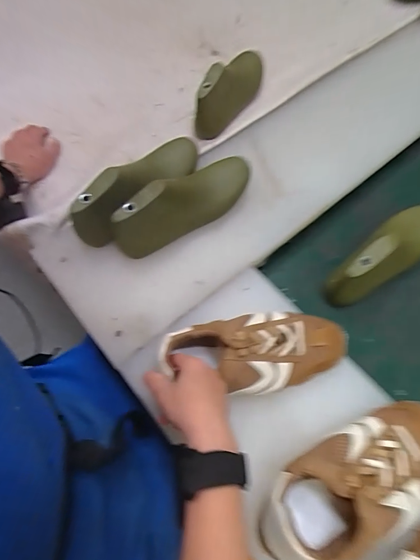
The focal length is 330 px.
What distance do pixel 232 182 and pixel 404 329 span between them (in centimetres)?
35.6

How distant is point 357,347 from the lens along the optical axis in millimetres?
497

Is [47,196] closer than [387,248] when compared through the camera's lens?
No

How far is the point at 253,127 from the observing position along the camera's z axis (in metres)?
0.623

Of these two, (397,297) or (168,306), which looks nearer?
(168,306)

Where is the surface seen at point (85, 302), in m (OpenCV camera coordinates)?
(-0.183, 0.033, 0.479)

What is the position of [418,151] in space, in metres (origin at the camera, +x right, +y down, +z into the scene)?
(0.430, -0.264, 0.673)

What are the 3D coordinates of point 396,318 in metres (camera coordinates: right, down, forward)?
(0.293, 0.061, 0.514)

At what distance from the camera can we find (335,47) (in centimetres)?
76.7

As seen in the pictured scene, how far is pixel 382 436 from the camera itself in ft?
1.168

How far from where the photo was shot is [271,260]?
0.546 metres

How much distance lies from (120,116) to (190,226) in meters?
0.337

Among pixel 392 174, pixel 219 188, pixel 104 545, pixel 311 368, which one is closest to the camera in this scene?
pixel 104 545

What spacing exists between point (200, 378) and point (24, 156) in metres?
0.484

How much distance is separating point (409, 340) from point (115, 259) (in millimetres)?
468

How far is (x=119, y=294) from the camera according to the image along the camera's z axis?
0.483 metres

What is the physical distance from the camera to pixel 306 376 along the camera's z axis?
416 mm

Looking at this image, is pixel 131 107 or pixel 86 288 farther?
pixel 131 107

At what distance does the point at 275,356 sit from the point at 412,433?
0.545ft

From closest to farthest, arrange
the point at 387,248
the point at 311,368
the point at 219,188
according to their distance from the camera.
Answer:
1. the point at 311,368
2. the point at 387,248
3. the point at 219,188

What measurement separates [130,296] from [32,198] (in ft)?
0.843

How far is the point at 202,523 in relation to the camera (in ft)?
0.762

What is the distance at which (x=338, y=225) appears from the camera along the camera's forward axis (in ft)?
1.921
